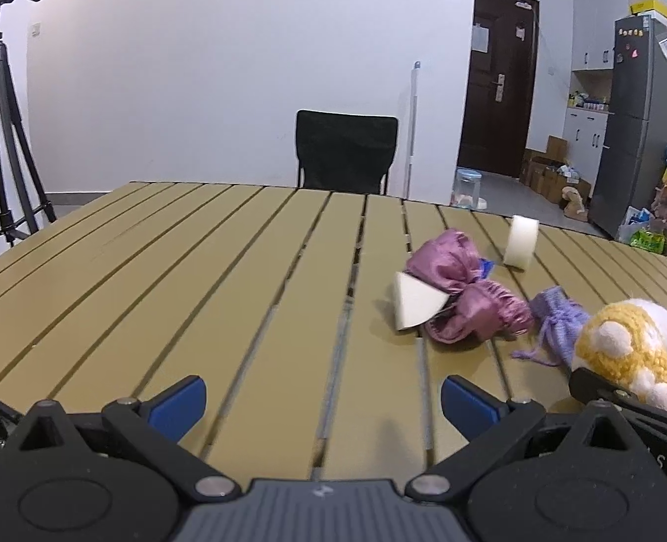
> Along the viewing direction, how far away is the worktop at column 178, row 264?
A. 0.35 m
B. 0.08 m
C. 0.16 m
A
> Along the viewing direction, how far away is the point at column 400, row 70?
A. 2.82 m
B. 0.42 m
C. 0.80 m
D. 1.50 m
D
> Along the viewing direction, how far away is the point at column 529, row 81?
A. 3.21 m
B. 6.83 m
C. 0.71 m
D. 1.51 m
A
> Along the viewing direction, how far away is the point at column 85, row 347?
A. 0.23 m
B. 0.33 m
A
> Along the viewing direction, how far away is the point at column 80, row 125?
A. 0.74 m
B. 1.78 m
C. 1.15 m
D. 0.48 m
B
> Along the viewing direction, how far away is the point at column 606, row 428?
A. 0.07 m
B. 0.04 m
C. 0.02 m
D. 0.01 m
A
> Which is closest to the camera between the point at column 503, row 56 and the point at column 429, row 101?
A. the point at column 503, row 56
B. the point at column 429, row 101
B
